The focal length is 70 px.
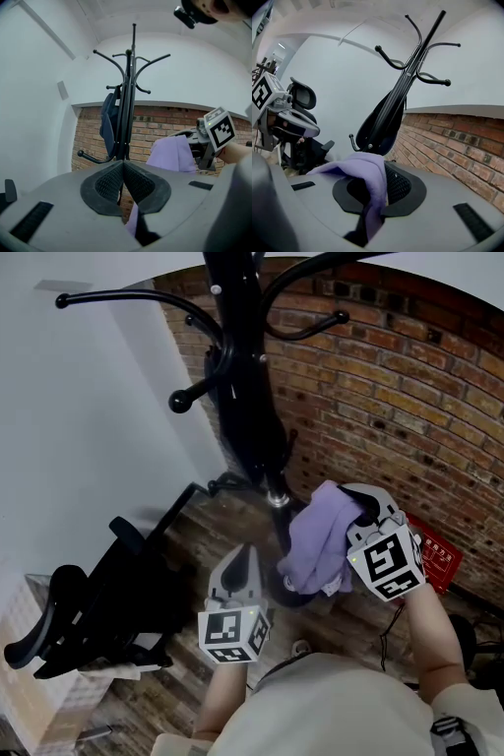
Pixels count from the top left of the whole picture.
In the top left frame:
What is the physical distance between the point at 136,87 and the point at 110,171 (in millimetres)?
341

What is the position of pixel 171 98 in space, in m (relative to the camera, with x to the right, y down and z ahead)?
(0.351, -0.214, 0.513)

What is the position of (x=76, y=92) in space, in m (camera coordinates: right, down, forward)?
(-0.625, -0.427, 0.780)

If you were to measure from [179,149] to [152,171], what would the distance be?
0.144 m

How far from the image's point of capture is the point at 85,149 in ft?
2.460

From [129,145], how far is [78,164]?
857 mm

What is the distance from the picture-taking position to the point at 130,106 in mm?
264

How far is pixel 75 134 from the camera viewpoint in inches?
32.74

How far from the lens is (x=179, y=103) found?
0.515 m

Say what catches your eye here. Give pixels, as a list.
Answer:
- purple strip [133, 226]

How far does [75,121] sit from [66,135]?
0.218 meters

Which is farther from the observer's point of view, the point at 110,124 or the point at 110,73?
the point at 110,73

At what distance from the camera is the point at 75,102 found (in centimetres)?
74.7

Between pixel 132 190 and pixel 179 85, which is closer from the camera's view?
pixel 132 190

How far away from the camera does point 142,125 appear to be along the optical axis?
671mm

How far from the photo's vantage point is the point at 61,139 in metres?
0.672

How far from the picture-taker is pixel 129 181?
85mm

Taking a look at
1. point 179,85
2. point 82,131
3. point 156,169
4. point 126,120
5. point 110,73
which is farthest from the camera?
point 82,131
